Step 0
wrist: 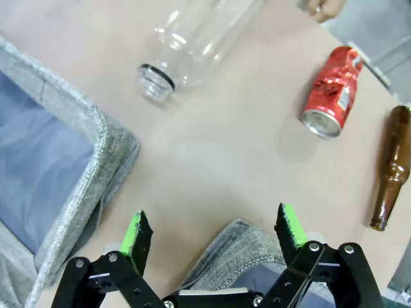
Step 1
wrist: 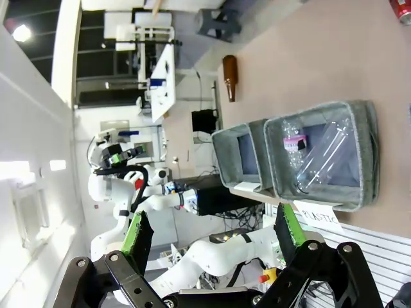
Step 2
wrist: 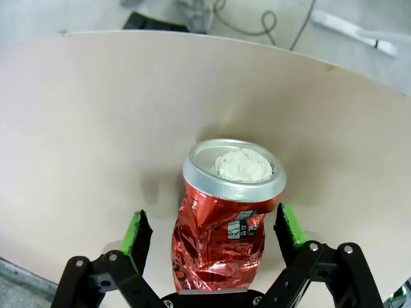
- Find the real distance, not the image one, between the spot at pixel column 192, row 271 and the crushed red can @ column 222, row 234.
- approximately 3.0 centimeters
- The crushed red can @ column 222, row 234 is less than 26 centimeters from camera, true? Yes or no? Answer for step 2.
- yes
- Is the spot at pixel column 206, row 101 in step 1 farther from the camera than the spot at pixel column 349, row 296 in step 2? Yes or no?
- yes
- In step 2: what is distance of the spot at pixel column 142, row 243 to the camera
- approximately 12.0 centimeters
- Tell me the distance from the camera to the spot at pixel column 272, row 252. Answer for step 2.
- approximately 17.8 centimeters
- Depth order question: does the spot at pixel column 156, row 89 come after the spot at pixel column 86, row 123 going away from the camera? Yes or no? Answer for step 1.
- no
